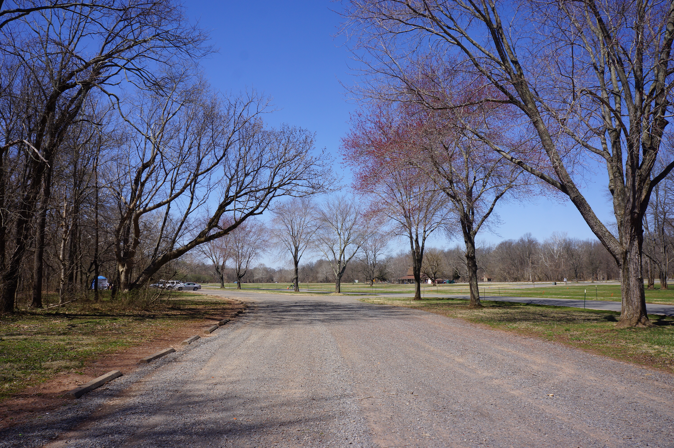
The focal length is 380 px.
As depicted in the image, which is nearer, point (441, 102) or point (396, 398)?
point (396, 398)

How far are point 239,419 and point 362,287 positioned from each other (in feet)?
210

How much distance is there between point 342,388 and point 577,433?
8.91 ft

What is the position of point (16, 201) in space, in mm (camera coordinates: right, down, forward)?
(-9685, -680, 11602)

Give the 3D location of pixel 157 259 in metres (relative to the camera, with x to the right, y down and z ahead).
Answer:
(-7.83, 1.56, 16.78)

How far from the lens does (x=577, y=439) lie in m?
3.53

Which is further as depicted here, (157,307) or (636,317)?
(157,307)

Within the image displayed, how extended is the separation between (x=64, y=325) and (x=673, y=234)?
6972 cm

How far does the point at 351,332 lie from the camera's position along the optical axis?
10.8 m

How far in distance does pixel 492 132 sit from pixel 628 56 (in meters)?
4.25

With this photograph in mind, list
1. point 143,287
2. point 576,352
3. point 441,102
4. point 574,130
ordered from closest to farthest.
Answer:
point 576,352 < point 574,130 < point 441,102 < point 143,287

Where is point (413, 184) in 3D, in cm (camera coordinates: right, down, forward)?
(305, -158, 1540)

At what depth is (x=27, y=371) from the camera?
19.3 feet

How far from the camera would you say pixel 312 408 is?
438cm

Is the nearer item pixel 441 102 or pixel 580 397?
pixel 580 397

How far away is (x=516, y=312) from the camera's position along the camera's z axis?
16109 millimetres

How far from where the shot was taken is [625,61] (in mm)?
9875

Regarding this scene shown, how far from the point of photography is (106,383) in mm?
5535

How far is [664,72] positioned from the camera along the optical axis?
945 cm

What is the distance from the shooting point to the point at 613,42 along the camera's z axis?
8875mm

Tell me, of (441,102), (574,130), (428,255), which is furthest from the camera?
(428,255)

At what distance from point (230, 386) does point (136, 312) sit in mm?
11403

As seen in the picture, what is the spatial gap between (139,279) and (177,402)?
44.5 feet
